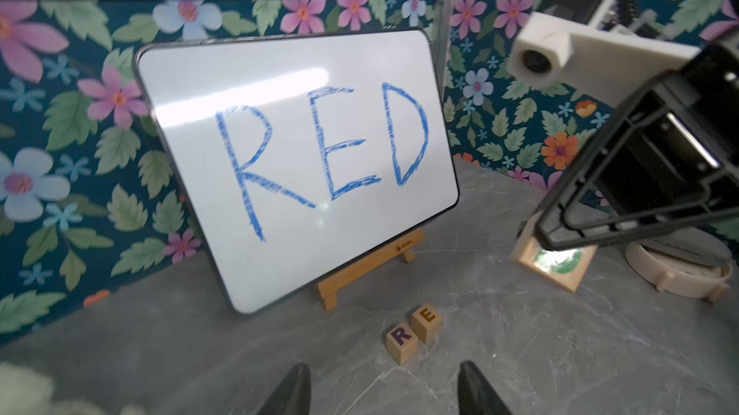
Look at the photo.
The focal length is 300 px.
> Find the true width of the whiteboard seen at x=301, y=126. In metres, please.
0.409 m.
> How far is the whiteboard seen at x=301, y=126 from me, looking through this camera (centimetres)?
39.3 cm.
